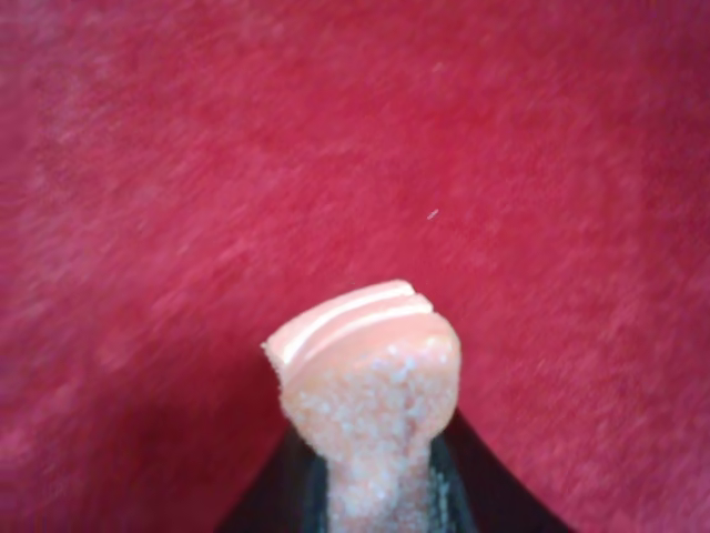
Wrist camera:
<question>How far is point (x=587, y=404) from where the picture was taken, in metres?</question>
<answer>0.218 metres.</answer>
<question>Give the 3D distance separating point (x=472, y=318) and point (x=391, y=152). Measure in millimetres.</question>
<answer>Estimated: 56 millimetres.</answer>
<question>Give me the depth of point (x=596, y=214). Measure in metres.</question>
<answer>It's 0.197 metres away.</answer>
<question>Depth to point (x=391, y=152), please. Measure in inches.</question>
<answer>It's roughly 7.1 inches from the lens.</answer>
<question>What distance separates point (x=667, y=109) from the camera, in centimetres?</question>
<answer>19.2 centimetres.</answer>
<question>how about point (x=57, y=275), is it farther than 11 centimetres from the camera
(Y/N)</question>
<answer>Y</answer>
